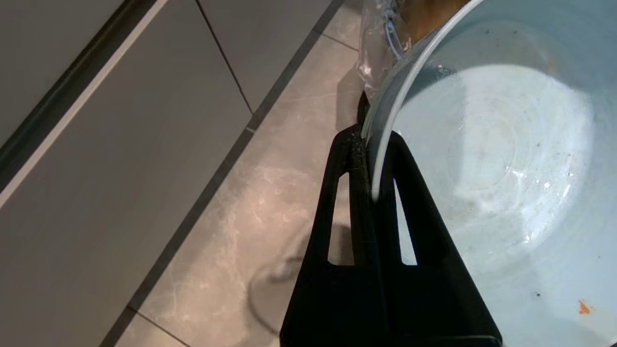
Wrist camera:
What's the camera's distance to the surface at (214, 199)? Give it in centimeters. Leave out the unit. 74.0
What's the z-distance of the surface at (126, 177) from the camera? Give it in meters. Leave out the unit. 0.438
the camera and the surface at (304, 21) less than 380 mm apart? no
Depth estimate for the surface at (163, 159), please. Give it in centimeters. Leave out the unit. 48.6
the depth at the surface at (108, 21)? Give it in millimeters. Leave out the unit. 330
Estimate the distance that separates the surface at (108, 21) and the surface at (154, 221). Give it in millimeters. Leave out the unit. 287
